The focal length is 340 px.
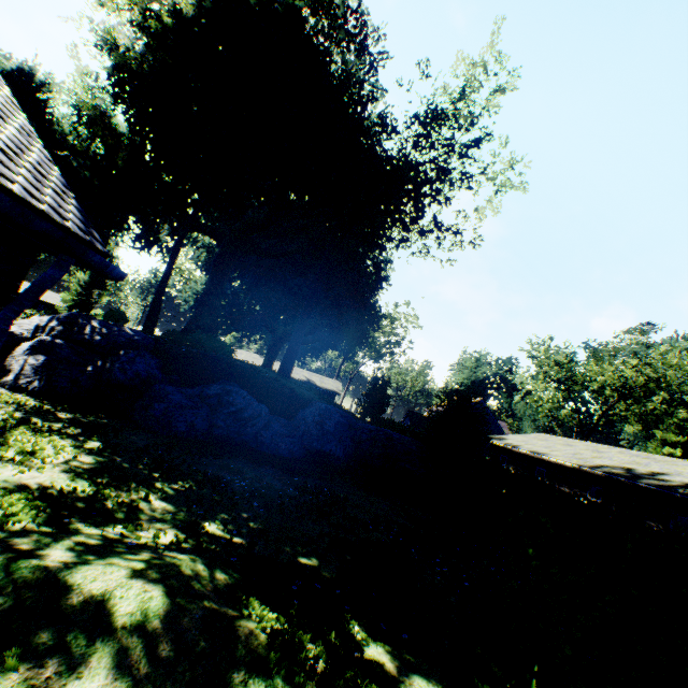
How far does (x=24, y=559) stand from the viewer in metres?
3.51

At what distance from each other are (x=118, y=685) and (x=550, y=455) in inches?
1085

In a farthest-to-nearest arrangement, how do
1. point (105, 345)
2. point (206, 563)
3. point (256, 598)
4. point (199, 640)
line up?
point (105, 345), point (206, 563), point (256, 598), point (199, 640)

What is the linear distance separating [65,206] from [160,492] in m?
5.93

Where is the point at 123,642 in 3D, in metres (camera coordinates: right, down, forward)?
(-1.91, 2.58, 2.97)

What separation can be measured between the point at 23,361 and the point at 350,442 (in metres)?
12.5

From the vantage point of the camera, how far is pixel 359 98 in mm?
23234

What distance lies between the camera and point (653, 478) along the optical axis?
58.2ft

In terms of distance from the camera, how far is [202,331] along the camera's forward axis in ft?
96.3

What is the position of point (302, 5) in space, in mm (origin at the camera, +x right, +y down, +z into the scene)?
(-2288, -18689, 19016)

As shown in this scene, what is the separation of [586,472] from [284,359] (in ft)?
67.1

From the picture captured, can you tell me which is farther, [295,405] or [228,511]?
[295,405]

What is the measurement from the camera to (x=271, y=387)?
648 inches

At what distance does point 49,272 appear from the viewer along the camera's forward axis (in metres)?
2.85

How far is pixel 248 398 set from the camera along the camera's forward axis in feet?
45.9

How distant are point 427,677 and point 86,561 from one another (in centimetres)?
412

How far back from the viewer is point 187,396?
519 inches

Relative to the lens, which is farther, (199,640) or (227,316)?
(227,316)

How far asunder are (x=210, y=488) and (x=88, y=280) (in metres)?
77.0

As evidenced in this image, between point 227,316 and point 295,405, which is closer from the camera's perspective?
point 295,405

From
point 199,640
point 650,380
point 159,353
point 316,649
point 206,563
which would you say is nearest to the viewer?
point 199,640

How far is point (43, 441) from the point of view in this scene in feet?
25.4

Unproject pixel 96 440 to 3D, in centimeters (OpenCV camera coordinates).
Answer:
(-634, 246, 880)
